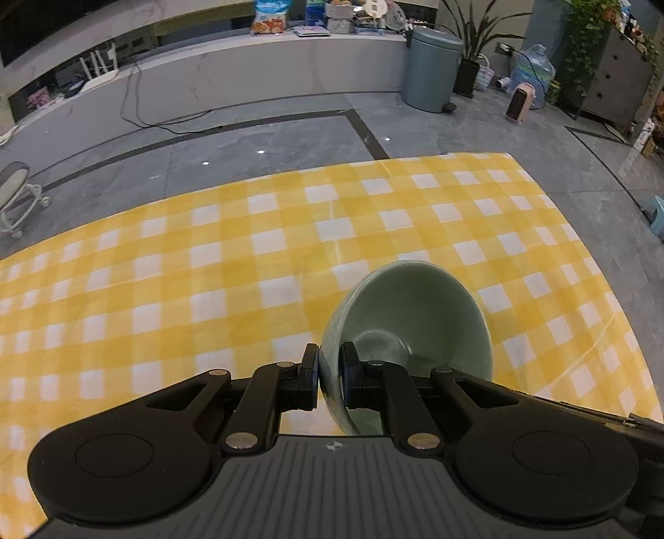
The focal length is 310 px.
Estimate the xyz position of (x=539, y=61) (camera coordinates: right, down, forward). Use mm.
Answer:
(1254, -1309, 1220)

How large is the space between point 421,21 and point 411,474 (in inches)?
71.78

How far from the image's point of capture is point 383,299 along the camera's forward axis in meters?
0.163

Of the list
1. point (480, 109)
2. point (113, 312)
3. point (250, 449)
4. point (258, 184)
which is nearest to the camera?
point (250, 449)

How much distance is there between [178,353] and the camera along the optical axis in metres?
0.216

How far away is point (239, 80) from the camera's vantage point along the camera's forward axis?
1087 millimetres

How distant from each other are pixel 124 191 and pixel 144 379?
3.144 feet

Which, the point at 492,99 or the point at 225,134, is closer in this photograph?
the point at 225,134

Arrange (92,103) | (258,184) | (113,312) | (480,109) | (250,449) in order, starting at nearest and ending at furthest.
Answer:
1. (250,449)
2. (113,312)
3. (258,184)
4. (92,103)
5. (480,109)

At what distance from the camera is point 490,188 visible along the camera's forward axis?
345mm

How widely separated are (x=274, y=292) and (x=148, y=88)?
4.226ft

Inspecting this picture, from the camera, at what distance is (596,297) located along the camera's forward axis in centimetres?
26.4

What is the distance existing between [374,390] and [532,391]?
0.663ft

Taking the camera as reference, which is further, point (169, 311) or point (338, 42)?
point (338, 42)

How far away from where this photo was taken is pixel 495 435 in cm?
5.6

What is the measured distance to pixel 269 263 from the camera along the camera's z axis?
26.5 centimetres

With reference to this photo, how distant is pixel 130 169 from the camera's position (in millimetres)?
938

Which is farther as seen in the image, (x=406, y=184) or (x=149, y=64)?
(x=149, y=64)

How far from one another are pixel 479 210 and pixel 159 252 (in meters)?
0.340

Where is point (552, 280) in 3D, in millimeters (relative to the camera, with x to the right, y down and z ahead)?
(234, 4, 272)

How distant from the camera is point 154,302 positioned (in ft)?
0.782

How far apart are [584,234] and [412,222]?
1052 mm

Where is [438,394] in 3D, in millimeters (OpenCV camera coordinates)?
(32, 35, 85)
